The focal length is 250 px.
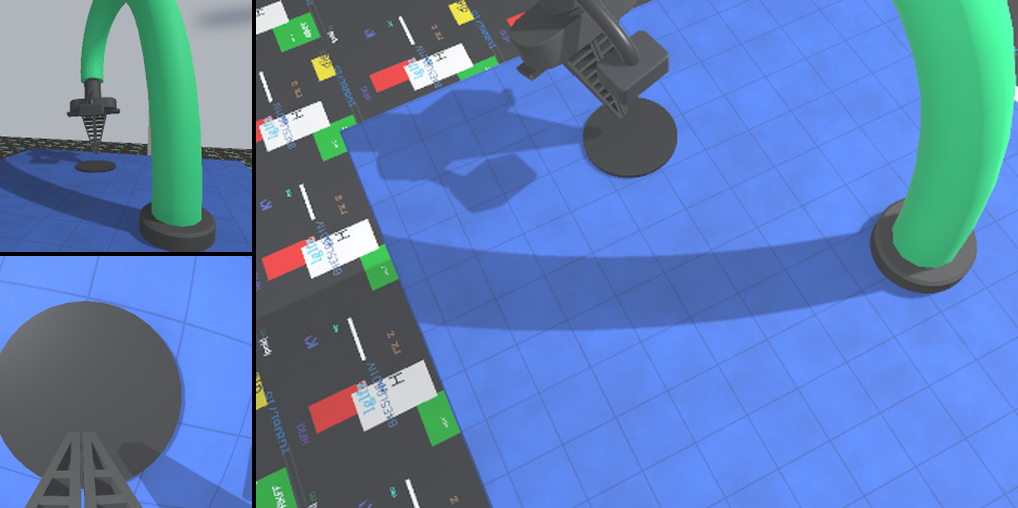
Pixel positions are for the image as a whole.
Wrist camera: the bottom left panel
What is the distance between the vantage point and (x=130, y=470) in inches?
4.91

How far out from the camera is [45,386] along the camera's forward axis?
11.5 centimetres

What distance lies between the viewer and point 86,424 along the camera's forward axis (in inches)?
4.70

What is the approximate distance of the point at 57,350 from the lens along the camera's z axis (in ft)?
0.374

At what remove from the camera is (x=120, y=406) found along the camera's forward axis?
12.0cm

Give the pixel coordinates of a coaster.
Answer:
(86, 386)

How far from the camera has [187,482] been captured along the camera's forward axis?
0.133m
